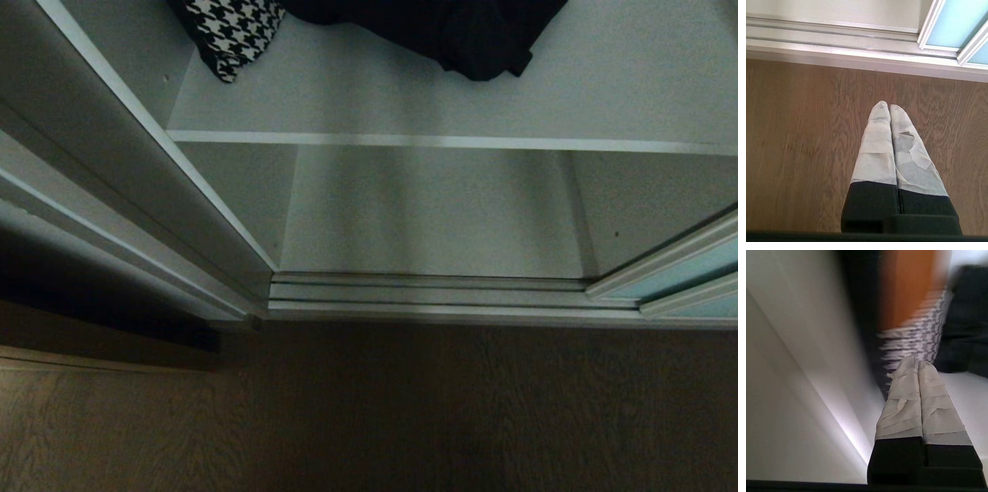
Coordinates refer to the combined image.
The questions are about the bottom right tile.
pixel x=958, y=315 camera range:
47 cm
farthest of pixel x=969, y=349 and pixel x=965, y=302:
Pixel x=965, y=302
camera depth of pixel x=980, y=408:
40 cm
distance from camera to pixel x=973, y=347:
40 cm
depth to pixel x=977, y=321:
44 cm
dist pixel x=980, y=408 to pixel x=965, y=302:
25 cm
